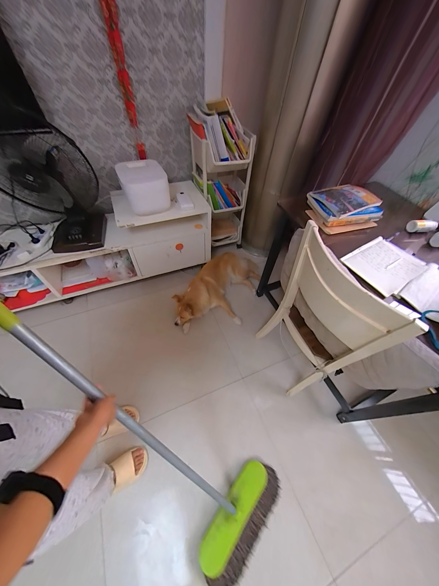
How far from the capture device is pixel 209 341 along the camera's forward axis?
127.8cm

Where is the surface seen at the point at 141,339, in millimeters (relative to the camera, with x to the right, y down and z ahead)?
(-491, 290, 1278)

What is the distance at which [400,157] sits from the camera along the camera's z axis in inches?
36.50

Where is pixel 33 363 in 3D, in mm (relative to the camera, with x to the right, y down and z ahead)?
(-1258, 477, 1376)

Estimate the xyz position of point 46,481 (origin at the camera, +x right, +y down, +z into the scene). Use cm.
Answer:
(-24.2, 26.2, 28.4)

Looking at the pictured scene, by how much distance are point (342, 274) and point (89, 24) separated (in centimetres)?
149.3

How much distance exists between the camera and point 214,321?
1.34 m

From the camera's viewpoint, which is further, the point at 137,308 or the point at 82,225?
the point at 137,308

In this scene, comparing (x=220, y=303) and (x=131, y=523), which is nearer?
(x=131, y=523)

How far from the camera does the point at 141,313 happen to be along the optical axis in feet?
4.70

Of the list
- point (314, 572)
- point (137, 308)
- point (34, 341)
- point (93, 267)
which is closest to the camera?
point (34, 341)

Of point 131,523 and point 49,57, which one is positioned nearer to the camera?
point 131,523

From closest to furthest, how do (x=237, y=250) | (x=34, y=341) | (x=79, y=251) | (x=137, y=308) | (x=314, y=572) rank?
(x=34, y=341) → (x=314, y=572) → (x=79, y=251) → (x=137, y=308) → (x=237, y=250)

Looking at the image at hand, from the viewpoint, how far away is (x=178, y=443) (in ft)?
2.93

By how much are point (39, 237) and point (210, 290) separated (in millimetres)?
1062

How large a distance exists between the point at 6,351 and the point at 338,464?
6.568ft

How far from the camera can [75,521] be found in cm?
54.8

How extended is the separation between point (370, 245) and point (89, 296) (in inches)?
65.04

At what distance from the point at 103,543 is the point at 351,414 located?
3.658 feet

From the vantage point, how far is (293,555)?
75.6 centimetres

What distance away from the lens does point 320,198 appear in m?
0.81

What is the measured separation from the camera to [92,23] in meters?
0.91

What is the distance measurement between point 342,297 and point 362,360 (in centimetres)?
22.9
